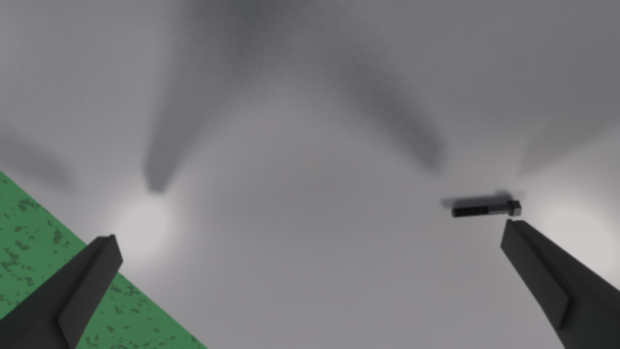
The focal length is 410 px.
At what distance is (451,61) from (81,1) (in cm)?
9.0

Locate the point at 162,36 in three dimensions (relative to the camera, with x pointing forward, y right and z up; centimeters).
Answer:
(9.8, -3.6, 3.3)

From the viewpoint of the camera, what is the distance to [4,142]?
10.9 centimetres

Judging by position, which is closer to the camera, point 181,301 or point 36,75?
point 36,75

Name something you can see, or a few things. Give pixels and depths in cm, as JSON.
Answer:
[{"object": "bolt", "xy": [489, 209], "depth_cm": 11.9}]

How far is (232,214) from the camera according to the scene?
0.398 feet

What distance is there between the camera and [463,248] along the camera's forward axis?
0.13 m

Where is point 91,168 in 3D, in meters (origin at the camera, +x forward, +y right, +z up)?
(0.113, -0.061, 0.002)

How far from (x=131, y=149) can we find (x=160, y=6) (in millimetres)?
39

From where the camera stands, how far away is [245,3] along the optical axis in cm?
9.5

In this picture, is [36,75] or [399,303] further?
[399,303]

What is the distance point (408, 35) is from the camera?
10.0 cm

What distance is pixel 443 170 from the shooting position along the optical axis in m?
0.12

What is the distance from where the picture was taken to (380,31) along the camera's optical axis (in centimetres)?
9.9

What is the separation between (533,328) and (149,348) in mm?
138

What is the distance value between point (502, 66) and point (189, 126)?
0.271 ft

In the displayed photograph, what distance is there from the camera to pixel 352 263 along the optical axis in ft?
0.43

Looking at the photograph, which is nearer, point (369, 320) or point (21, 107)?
point (21, 107)
